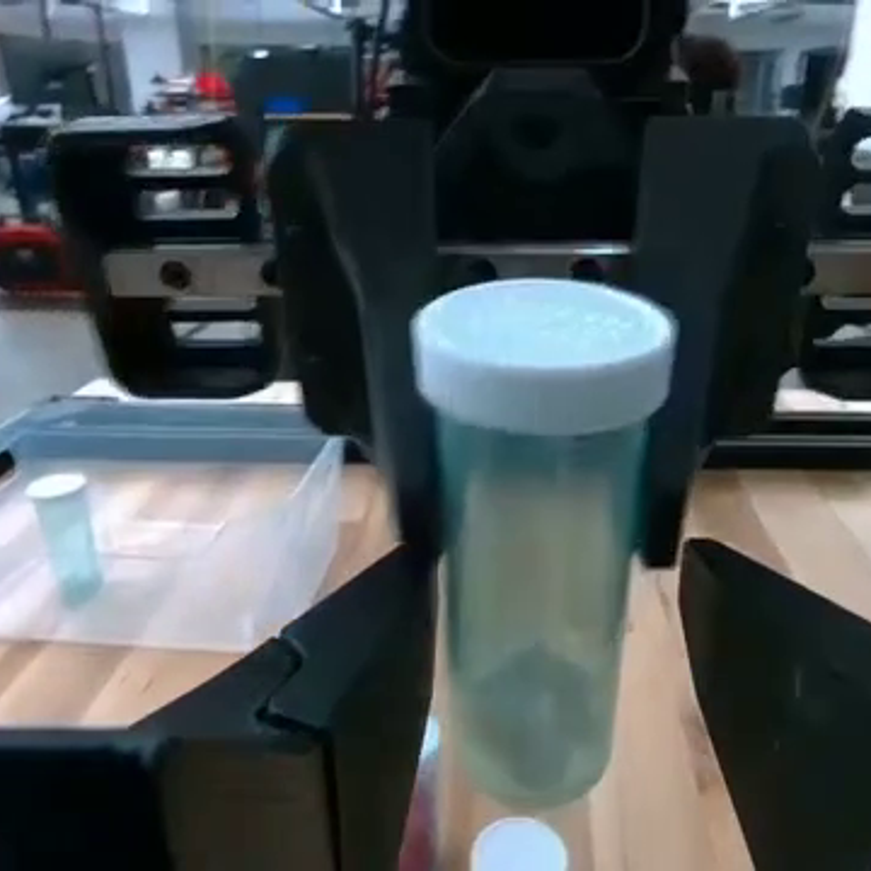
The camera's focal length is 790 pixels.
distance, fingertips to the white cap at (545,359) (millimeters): 41
